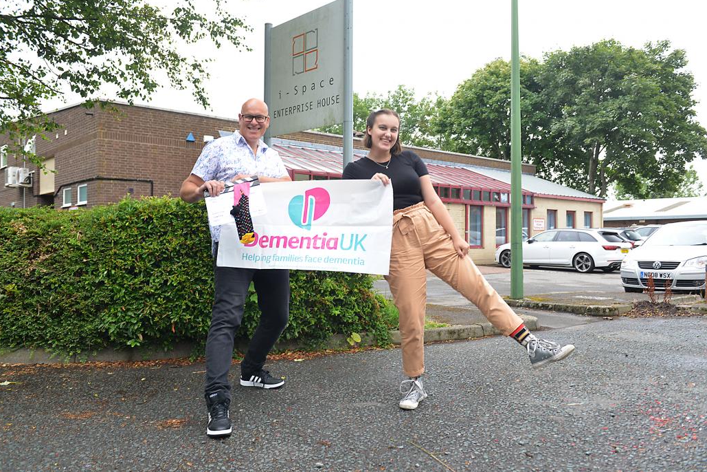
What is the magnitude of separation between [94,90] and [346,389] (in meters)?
9.19

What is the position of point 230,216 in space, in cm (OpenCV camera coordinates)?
(-80, -13, 365)

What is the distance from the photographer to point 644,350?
5.39m

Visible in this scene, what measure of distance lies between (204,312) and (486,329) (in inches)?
131

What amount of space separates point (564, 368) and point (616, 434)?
1.62 metres

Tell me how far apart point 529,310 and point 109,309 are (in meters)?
6.73

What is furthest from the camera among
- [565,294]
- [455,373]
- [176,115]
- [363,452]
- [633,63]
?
[633,63]

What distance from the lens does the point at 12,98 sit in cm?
1011

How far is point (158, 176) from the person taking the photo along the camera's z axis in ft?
62.0

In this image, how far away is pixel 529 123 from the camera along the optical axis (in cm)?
3824

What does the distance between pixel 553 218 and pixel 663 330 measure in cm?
2426

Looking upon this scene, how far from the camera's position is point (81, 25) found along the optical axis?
9977 mm

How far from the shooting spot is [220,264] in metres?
3.55

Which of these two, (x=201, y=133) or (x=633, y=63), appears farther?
(x=633, y=63)

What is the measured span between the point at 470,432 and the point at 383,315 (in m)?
2.80

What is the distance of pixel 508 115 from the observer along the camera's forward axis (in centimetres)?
3845

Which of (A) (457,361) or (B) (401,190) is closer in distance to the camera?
(B) (401,190)

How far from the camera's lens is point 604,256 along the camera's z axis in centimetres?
1883

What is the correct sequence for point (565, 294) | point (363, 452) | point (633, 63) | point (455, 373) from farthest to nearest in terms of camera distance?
point (633, 63), point (565, 294), point (455, 373), point (363, 452)

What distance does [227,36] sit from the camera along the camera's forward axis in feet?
37.5

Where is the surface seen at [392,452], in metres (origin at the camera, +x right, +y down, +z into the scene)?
(0.20, 1.09, 2.83)

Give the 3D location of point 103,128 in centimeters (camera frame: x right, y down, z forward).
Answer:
(-802, -345, 1804)
